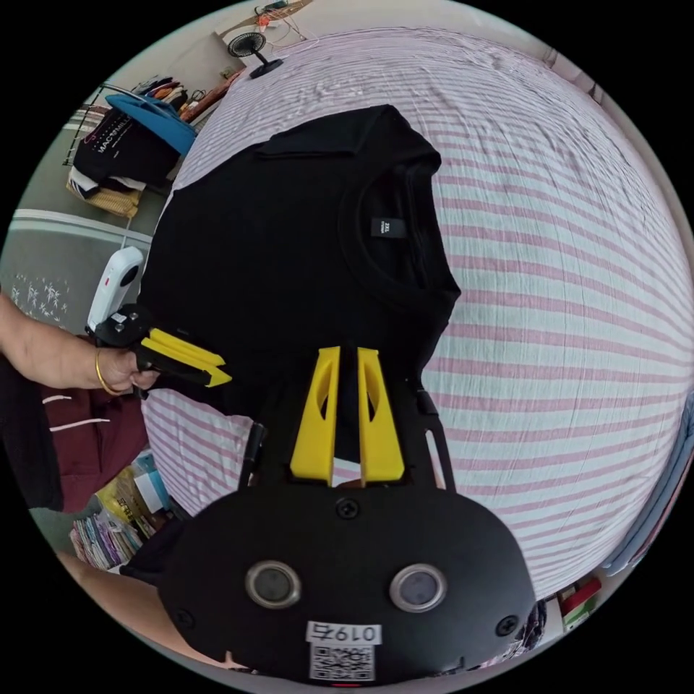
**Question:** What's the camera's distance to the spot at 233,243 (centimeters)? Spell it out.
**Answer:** thirty-one centimetres

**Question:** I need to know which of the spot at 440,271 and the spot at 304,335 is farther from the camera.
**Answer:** the spot at 304,335

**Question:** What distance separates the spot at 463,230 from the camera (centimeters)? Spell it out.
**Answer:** twenty-one centimetres

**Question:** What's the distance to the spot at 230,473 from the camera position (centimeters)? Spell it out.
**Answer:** thirty-three centimetres

